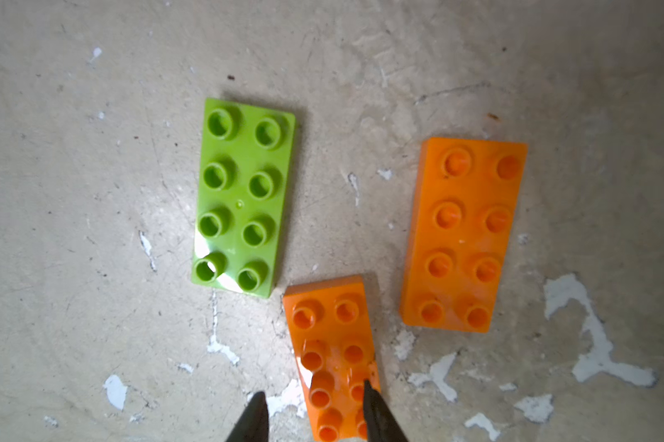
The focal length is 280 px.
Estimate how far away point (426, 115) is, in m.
0.10
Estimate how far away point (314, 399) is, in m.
0.11
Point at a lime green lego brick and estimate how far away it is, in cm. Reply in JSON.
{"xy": [247, 135], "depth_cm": 9.6}
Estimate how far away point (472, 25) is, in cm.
9.3
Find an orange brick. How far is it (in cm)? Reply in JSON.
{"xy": [469, 171], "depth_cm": 9.3}
